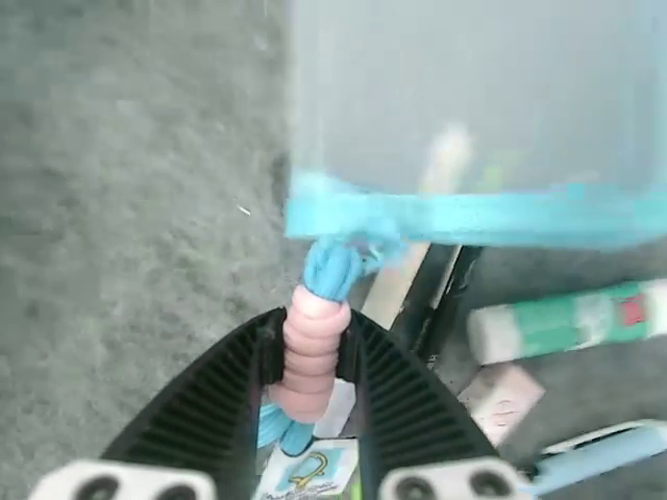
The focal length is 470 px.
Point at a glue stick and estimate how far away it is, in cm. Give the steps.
Pixel: (628, 311)
Edge pixels: (565, 295), (574, 349)
Span in pixels = √((574 - 565)² + (349 - 295)²) = 55 px
Real span ≈ 1.9 cm
Distance = focal length × real span / span in pixels = 470 × 1.9 / 55 = 16.2 cm
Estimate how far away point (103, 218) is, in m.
0.15
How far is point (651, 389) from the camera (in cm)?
17.7
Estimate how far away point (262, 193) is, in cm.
15.4
